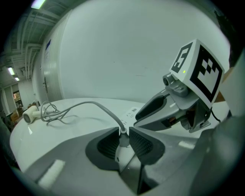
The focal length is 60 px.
Which has the larger distance to the camera, point x=163, y=98 or point x=73, y=72? Answer: Point x=73, y=72.
Estimate, in the real 3D scene, the distance from point x=108, y=46 to point x=163, y=98. Answer: 43 centimetres.
Where along the depth axis is point x=78, y=100, counting from the camera? Answer: 38 centimetres.
